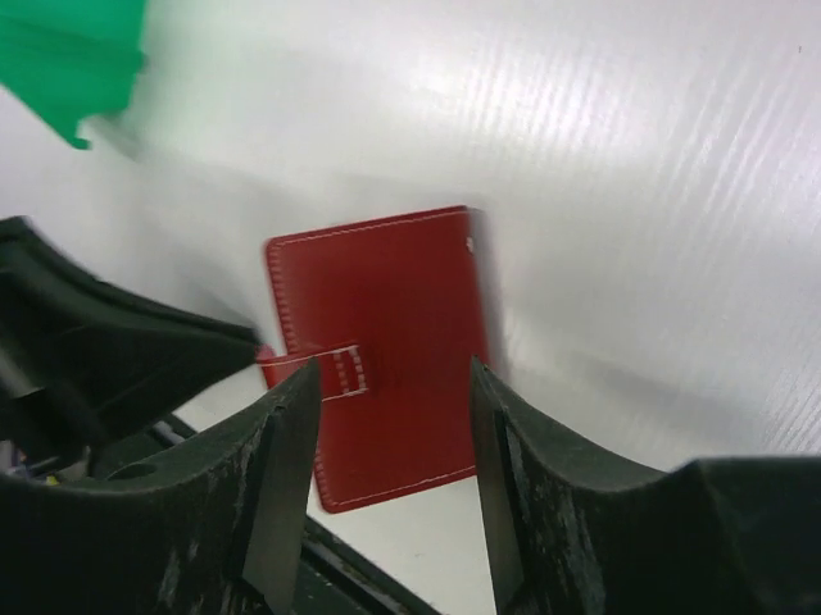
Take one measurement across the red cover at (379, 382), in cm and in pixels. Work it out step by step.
Real span ≈ 11.0 cm
Edges: (354, 224), (398, 496)
Span in the image = sqrt((398 - 354)^2 + (496 - 224)^2) = 276 px
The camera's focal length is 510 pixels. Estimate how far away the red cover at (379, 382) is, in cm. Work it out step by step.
Distance from the camera = focal length * real span / span in the image = 510 * 11.0 / 276 = 20.3 cm
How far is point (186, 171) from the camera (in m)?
0.28
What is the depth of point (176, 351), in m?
0.24
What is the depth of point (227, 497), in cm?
7.3
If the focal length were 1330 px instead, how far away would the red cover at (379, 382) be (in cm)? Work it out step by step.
Distance from the camera = focal length * real span / span in the image = 1330 * 11.0 / 276 = 53.0 cm
